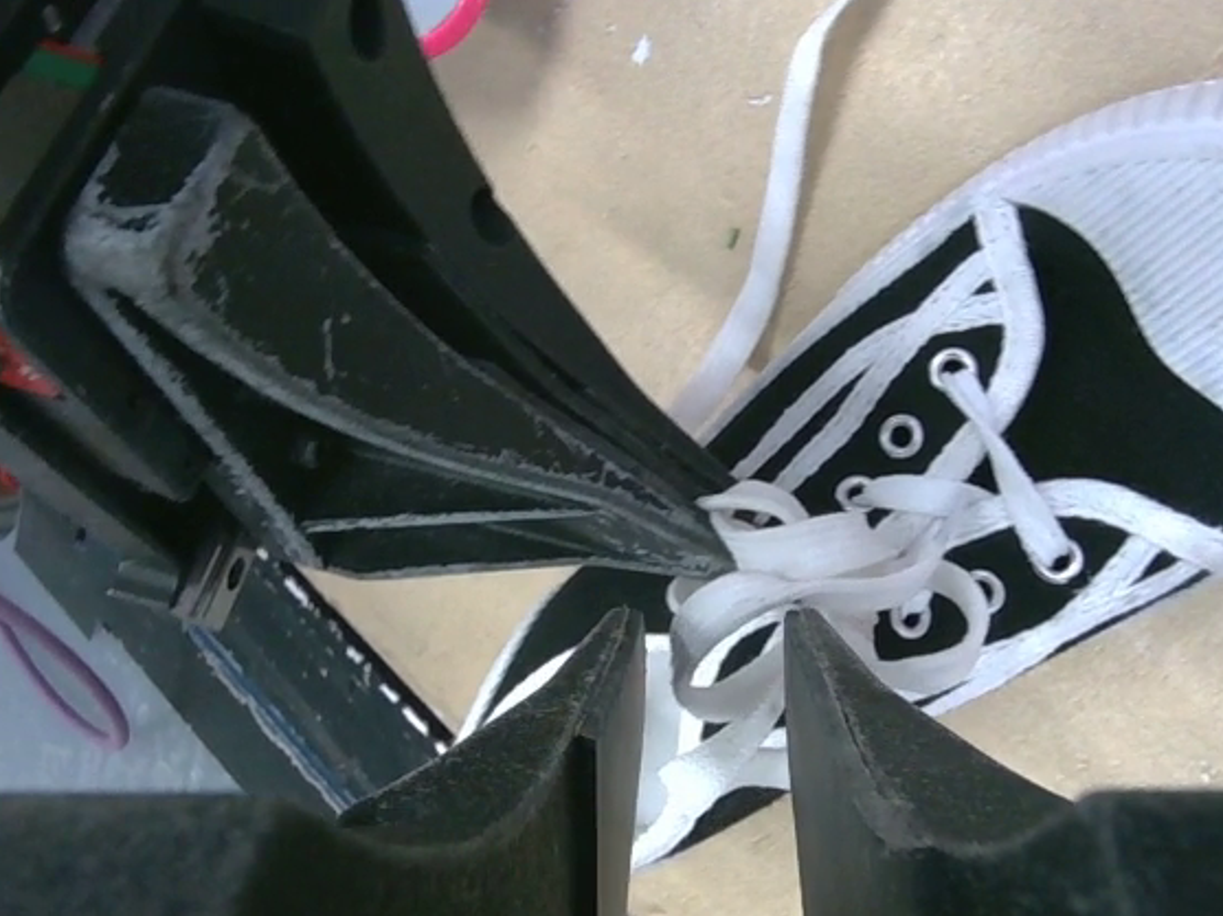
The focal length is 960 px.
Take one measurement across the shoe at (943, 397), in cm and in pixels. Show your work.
Real size: about 8.4 cm
Endpoints: (874, 260), (1067, 645)
Apparent size = sqrt((1067 - 874)^2 + (645 - 260)^2) = 431 px
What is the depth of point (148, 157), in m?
0.089
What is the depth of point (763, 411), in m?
0.203
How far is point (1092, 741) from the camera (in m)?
0.230
